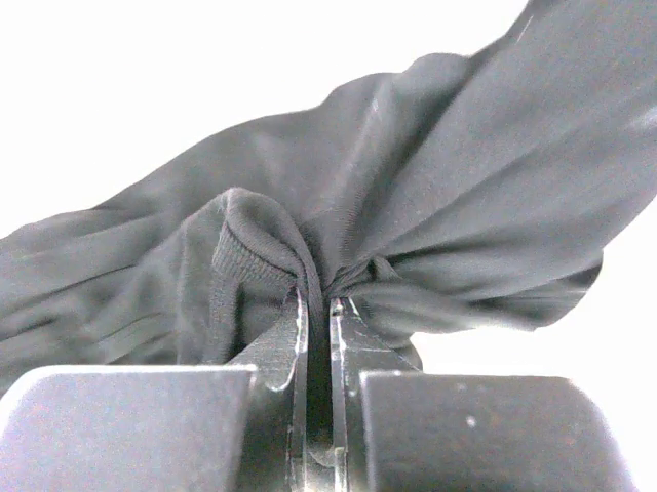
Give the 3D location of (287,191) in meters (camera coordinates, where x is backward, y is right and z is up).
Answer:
(-0.194, -0.020, 0.028)

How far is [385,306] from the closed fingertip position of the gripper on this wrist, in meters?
0.03

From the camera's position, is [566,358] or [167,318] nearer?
[167,318]

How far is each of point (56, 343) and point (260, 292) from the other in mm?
145

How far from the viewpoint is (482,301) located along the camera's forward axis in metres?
0.20

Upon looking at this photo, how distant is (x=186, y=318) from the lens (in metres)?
0.21

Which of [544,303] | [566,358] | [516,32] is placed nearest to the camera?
[516,32]

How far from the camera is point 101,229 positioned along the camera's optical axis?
8.21 inches

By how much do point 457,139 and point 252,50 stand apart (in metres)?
0.12

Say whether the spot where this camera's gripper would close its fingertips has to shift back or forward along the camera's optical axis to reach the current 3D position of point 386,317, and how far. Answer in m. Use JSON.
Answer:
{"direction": "forward", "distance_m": 0.027}

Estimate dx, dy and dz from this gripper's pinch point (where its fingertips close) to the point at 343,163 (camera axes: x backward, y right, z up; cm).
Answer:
(-3.3, 0.8, 5.9)

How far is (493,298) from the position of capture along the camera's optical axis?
8.03 inches

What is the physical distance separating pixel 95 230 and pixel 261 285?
11.5 centimetres

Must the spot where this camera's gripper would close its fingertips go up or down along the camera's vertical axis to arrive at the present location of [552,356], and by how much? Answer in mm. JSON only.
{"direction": "down", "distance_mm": 44}

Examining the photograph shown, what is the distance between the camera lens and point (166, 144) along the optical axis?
0.22 m

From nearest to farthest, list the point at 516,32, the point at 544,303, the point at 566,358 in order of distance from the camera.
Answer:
the point at 516,32
the point at 544,303
the point at 566,358

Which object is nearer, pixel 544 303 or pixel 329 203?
pixel 329 203

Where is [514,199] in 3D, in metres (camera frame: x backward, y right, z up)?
(-0.181, 0.084, 0.023)

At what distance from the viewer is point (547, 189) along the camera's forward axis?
18.2 centimetres

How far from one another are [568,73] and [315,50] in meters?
0.12

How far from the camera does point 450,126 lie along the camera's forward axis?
17.4 cm

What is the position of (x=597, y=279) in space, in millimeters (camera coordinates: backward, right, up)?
(-227, 153, -17)

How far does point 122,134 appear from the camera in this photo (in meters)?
0.22

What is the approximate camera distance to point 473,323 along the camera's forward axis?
20.2 centimetres

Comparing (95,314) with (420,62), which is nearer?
(420,62)
